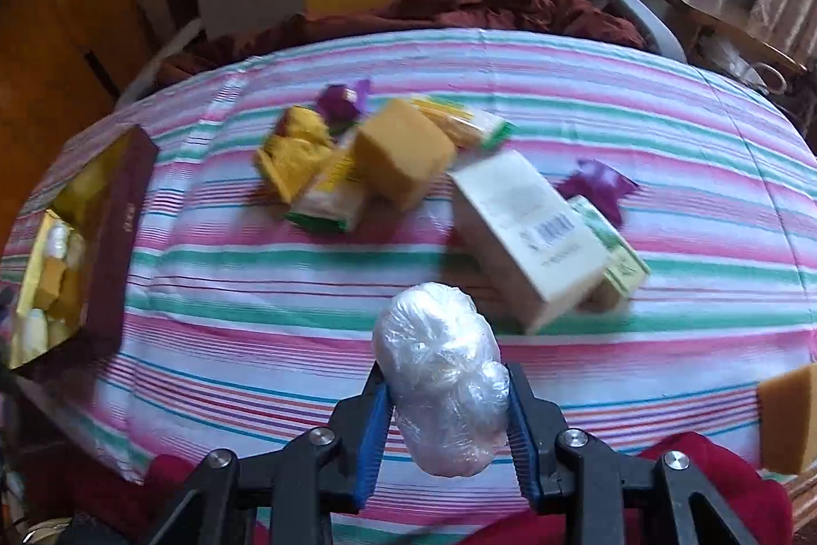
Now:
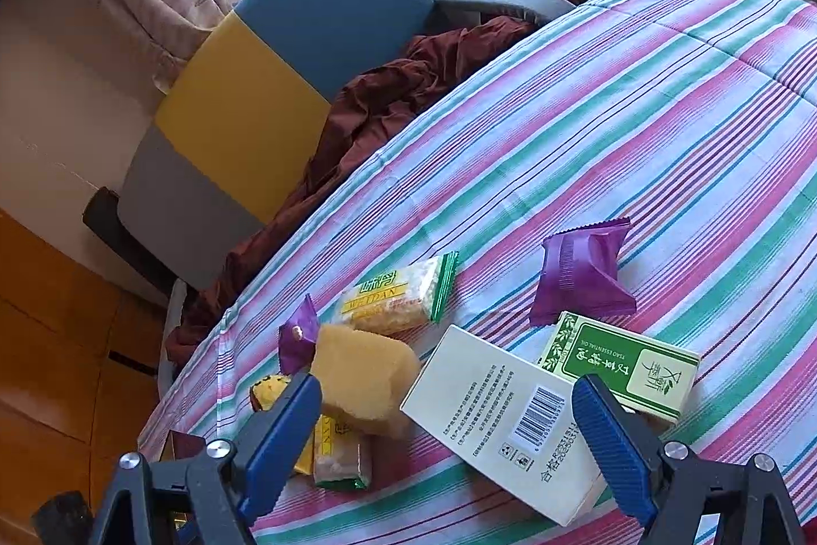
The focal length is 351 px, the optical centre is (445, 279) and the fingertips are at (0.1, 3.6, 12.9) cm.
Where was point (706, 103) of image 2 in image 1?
[723, 180]
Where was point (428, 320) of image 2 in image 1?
[475, 147]
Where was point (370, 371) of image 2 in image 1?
[421, 146]
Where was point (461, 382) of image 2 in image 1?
[508, 180]
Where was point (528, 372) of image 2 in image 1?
[556, 201]
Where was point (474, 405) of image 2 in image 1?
[510, 199]
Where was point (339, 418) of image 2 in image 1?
[361, 167]
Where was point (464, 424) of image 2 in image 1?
[499, 206]
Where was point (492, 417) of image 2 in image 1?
[520, 212]
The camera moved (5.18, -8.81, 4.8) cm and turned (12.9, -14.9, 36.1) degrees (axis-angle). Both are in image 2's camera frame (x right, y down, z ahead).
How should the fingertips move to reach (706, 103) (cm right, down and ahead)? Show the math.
Match in image 1: (723, 180)
Lens distortion: too large to triangulate
Depth ≈ 18.4 cm
Right of the camera ≈ 19.7 cm
Down from the camera ≈ -13.2 cm
Offset = (right, down, depth) - fingertips = (19.7, -13.2, 18.4) - (0.1, 3.6, 12.9) = (19.6, -16.8, 5.5) cm
Between the fingers? no
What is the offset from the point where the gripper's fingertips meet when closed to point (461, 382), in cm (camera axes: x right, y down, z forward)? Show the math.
Match in image 1: (508, 180)
Lens distortion: small
With the camera's turn undone = (508, 180) rotated by (-12.9, 14.9, -36.1) degrees = (548, 207)
Parallax in y = 207 - 382 = -175 px
Pixels from centre = 207 - 279 = -72 px
Depth = (focal length · move down - pixels from centre · move ahead) / parallax = (351 · (-8.81) - (-72) · 4.8) / (-175) = (-3092.31 - (-345.6)) / (-175) = -2746.71 / (-175) = 15.7 cm
Right of the camera = (x - centre x) · depth / focal length = (461 - 445) · 15.7 / 351 = 0.7 cm
Down from the camera = (y - centre y) · depth / focal length = (382 - 279) · 15.7 / 351 = 4.6 cm
Offset = (right, down, depth) - fingertips = (0.7, 4.6, 15.7) - (0.1, 3.6, 12.9) = (0.6, 1.0, 2.8) cm
Between the fingers? no
